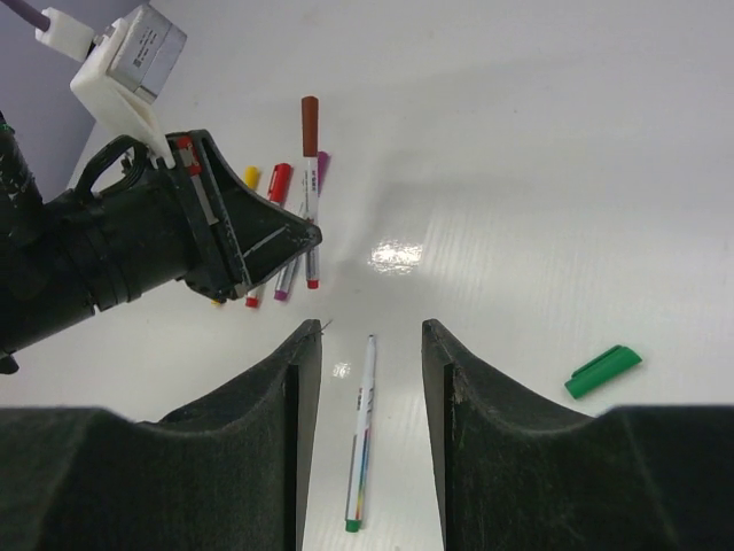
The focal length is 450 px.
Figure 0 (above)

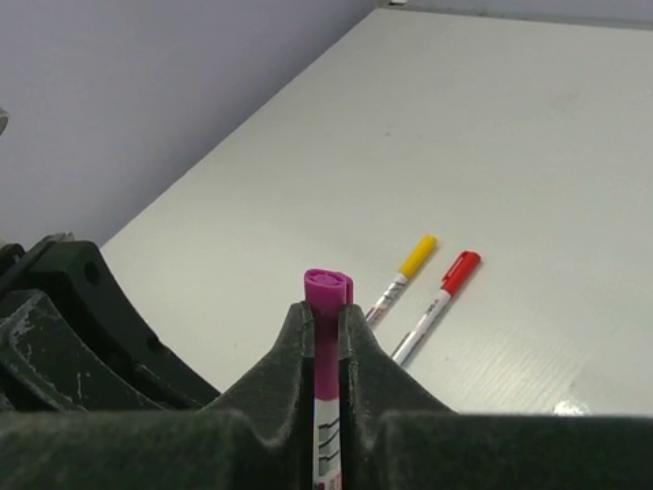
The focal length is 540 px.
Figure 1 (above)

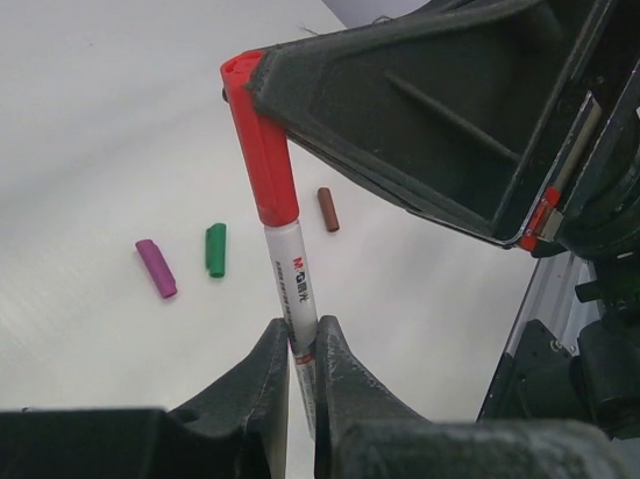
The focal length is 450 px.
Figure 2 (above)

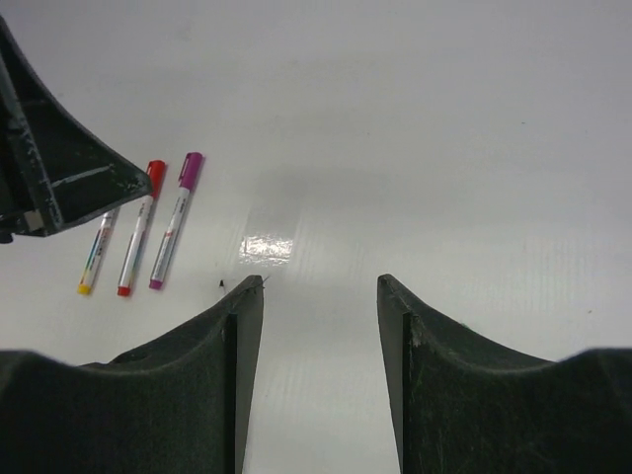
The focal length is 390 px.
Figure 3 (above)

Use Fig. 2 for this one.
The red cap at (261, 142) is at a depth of 10 centimetres.
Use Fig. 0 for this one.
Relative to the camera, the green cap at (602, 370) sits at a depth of 25 centimetres.
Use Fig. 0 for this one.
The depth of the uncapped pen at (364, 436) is 31 centimetres.
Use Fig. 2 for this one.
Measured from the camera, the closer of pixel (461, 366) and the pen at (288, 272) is the pen at (288, 272).
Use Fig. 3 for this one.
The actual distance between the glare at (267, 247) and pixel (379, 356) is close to 13 centimetres.
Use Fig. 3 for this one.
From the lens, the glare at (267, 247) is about 34 centimetres away.
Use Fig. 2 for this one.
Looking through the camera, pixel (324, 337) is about 12 centimetres away.
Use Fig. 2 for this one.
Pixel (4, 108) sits 31 centimetres from the camera.
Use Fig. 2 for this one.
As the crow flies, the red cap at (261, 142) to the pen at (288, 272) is 4 centimetres.
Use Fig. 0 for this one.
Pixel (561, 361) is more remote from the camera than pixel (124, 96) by 5 centimetres.
